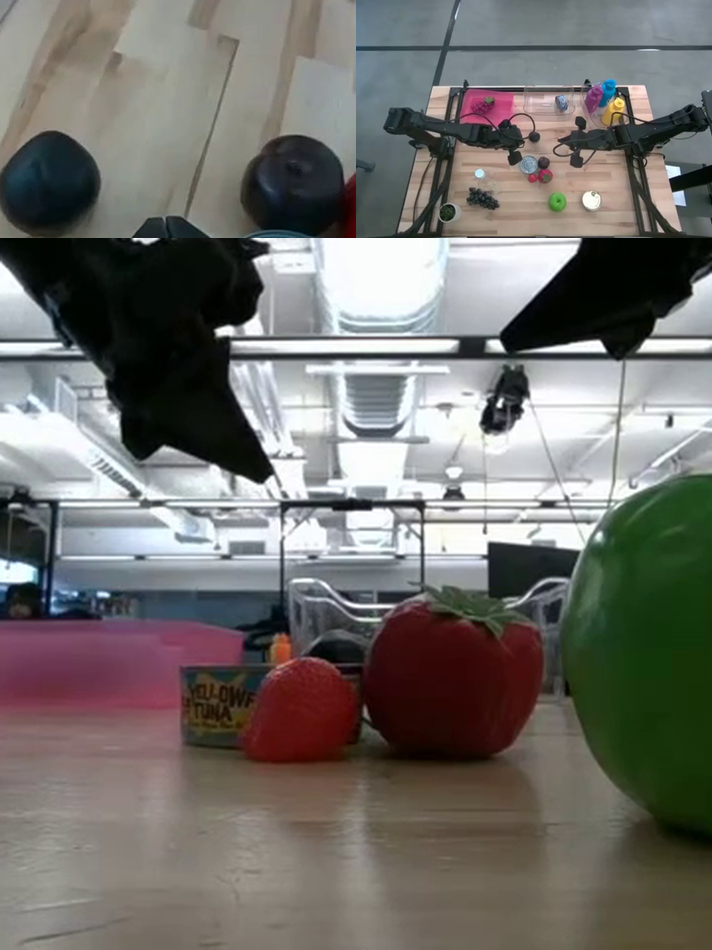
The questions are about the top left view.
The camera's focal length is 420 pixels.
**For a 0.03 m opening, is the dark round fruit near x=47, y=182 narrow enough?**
Nope

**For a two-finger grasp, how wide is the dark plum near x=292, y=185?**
Approx. 0.051 m

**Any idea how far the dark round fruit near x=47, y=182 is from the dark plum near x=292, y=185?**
Approx. 0.127 m

